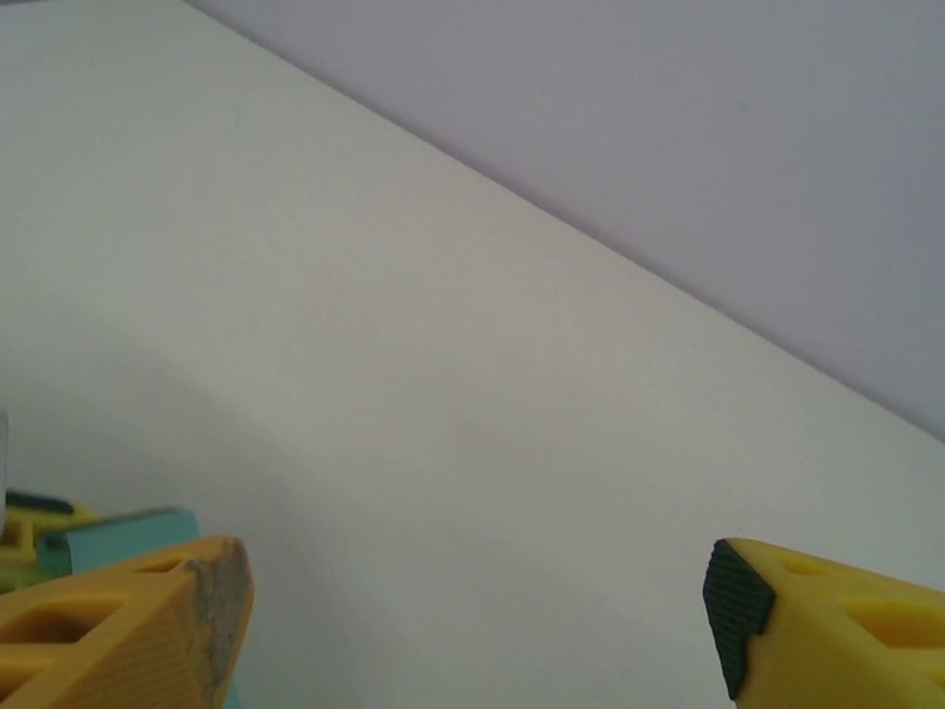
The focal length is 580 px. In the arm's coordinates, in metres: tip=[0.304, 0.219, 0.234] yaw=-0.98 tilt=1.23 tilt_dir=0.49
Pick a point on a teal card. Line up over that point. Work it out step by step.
Teal card: pixel (127, 535)
Going straight down, the gripper lands: below the picture
Offset right in the picture: about -0.091 m
Offset up in the picture: about 0.051 m
Picture right, in the arm's axes = (cos(yaw), sin(yaw)) = (cos(-0.98), sin(-0.98)) = (0.557, -0.830)
Picture up, in the arm's axes = (-sin(yaw), cos(yaw)) = (0.830, 0.557)
Move = offset right * picture right + offset up * picture up = -0.091 * (0.557, -0.830) + 0.051 * (0.830, 0.557) = (-0.008, 0.104) m
Target = tip + move = (0.304, 0.219) + (-0.008, 0.104) = (0.296, 0.323) m
Distance to move = sqrt((-0.008)^2 + 0.104^2) = 0.104 m
Lined up before moving (within 0.02 m)? 0.104 >= 0.02, so no
